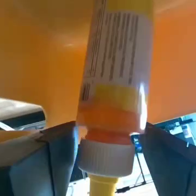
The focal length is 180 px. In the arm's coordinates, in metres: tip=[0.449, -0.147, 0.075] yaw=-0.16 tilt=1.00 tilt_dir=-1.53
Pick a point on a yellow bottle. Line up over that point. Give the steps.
Yellow bottle: pixel (116, 81)
Where the gripper would land: (78, 24)
Error right in the image ≈ 0.007 m
Error up in the image ≈ 0.026 m (measured in the arm's xy plane; from this camera angle, the point appears below the landing spot)
Image right, in the arm's axes = (cos(yaw), sin(yaw)) = (cos(-0.16), sin(-0.16)) = (0.987, -0.159)
Image up, in the arm's axes = (-sin(yaw), cos(yaw)) = (0.159, 0.987)
Move = error right × image right + error up × image up = 0.007 × (0.987, -0.159) + 0.026 × (0.159, 0.987) = (0.011, 0.025) m
Target = tip + move = (0.449, -0.147) + (0.011, 0.025) = (0.460, -0.122) m
Distance to move = √(0.011² + 0.025²) = 0.027 m
Lined up before moving (within 0.02 m)? 0.027 ≥ 0.02, so no
